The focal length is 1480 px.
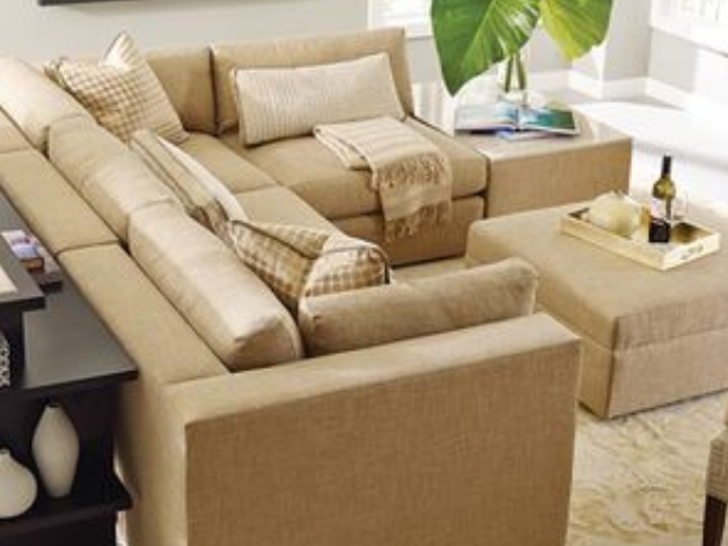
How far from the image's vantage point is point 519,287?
357 cm

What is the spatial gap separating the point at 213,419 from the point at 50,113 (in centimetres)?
196

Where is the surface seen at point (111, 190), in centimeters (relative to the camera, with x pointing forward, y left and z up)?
(404, 69, 23)

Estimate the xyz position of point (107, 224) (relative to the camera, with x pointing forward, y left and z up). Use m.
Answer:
(3.96, 0.69, 0.13)

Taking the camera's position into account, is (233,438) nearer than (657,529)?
Yes

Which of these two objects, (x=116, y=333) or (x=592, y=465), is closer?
(x=116, y=333)

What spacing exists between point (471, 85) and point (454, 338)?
3546 mm

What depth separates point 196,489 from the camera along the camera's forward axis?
3086mm

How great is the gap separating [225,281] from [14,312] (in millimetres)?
488

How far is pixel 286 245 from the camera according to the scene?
3.58 meters

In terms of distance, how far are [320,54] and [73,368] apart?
2.82 meters

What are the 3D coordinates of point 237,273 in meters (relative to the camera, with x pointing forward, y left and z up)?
(3.43, 0.29, 0.00)

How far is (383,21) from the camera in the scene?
24.4 feet

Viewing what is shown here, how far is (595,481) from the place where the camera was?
4199mm

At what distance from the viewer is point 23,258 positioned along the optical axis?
3611mm

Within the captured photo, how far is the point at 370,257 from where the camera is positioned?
3.48 metres

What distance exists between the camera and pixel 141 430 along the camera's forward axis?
10.8ft

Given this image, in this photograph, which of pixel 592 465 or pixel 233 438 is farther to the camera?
pixel 592 465

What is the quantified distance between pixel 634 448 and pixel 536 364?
3.54 feet

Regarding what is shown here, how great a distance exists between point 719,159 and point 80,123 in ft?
11.3

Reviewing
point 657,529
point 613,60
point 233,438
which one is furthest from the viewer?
point 613,60

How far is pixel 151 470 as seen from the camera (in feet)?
10.8

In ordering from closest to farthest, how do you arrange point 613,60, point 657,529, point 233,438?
point 233,438 → point 657,529 → point 613,60
